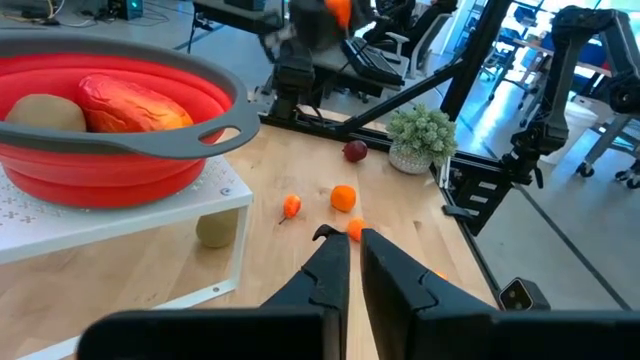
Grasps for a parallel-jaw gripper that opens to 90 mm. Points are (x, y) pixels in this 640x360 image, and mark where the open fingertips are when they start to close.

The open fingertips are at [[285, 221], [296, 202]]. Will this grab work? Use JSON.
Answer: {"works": true}

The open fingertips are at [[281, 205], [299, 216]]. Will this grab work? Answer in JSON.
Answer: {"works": true}

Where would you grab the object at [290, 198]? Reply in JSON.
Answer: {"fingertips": [[276, 207], [305, 214]]}

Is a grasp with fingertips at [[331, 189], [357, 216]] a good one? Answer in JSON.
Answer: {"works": true}

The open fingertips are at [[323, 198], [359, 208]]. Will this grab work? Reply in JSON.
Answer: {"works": true}

